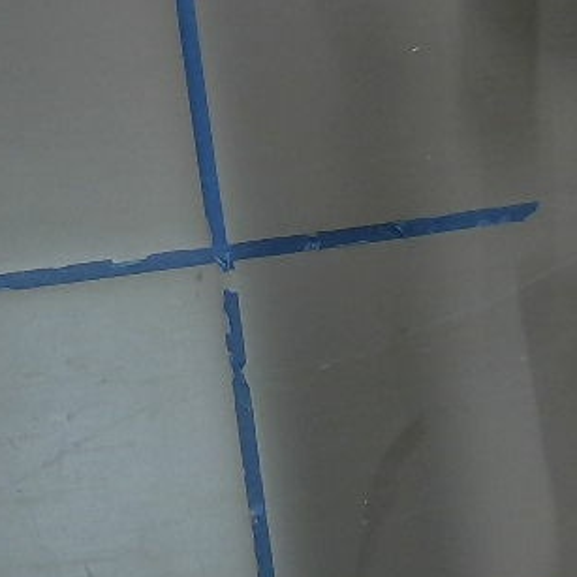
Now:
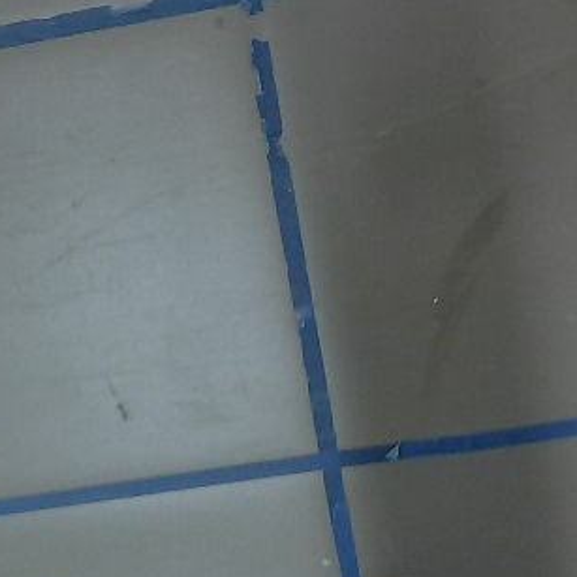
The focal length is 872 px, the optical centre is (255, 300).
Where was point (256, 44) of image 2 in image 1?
[227, 294]
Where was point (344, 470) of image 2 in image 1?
out of view
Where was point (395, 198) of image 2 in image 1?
[335, 419]
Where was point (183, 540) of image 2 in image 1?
out of view
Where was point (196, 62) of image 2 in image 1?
[178, 307]
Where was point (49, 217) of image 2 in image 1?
[47, 426]
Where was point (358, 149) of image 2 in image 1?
[305, 379]
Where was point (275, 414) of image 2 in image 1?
out of view
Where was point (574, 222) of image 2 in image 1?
[476, 442]
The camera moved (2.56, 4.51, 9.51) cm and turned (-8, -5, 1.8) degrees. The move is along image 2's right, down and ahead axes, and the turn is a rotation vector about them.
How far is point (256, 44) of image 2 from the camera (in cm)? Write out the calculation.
In image 1: (227, 294)
Lens distortion: small
With the camera's turn undone = (227, 294) rotated by (8, 5, -1.8) degrees = (301, 171)
Disparity in y = 171 - 44 = 127 px
Pixels from centre = 171 - 300 = -129 px
Depth = (focal length * move down - pixels from centre * move ahead) / disparity = (872 * 4.51 - (-129) * 9.51) / 127 = (3932.72 - (-1226.79)) / 127 = 5159.51 / 127 = 40.6 cm
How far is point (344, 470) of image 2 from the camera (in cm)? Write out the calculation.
In image 1: out of view, so can't triangulate
Depth by eye: about 45.6 cm
